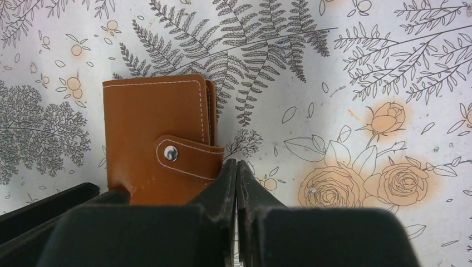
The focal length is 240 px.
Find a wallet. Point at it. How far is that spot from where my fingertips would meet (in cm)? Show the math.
Where the fingertips would meet: pixel (237, 165), depth ≈ 14.9 cm
Wallet: pixel (164, 155), depth ≈ 14.6 cm
Ahead = object depth − fingertip depth = 14.6 − 14.9 = -0.3 cm
Right of the fingertips ≈ -4.4 cm
Down from the fingertips ≈ -0.7 cm
Total distance = √(ahead² + right² + down²) = √((-0.3)² + (-4.4)² + (-0.7)²) = 4.5 cm
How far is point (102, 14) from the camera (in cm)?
16.4
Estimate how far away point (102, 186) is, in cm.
18.1
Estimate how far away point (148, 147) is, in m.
0.15
